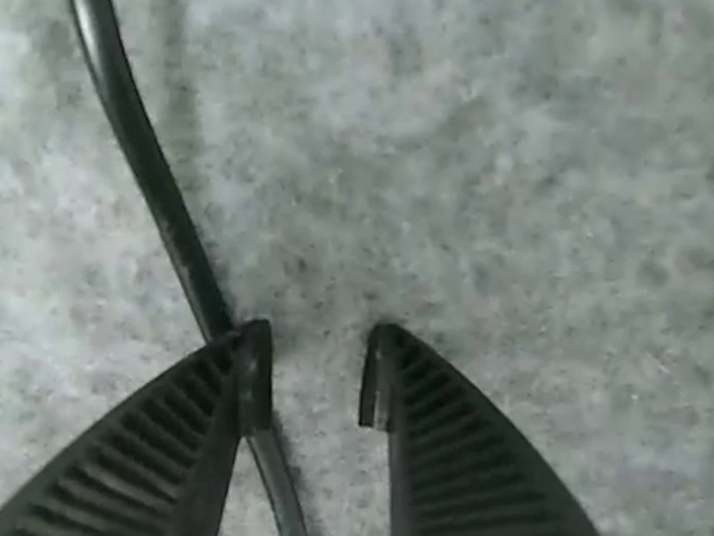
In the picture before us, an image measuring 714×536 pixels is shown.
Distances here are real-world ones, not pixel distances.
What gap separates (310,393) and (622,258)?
57mm

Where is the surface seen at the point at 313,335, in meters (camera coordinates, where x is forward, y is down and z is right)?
(0.121, 0.012, -0.008)

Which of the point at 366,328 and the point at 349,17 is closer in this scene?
the point at 349,17

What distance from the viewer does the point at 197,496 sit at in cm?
9.2

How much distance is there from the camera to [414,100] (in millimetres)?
104

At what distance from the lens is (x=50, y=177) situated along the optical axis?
0.107m

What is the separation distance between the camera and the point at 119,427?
0.096 meters

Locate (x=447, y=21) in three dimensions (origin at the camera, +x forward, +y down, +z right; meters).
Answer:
(0.100, -0.035, 0.013)

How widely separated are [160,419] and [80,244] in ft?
0.109

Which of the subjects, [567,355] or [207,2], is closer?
[207,2]

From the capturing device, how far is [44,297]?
11.6cm

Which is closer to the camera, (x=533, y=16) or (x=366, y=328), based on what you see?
(x=533, y=16)

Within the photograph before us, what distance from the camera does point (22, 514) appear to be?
82 mm

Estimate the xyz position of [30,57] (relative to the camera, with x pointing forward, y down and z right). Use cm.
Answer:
(9.9, -3.1, -4.7)

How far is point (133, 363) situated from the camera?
0.401 ft

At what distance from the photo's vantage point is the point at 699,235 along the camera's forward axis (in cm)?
11.6

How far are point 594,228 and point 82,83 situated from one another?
0.270 feet

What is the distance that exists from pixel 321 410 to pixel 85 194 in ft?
0.181

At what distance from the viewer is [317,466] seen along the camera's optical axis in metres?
0.133

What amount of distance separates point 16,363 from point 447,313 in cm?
7.5

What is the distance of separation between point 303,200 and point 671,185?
0.187ft
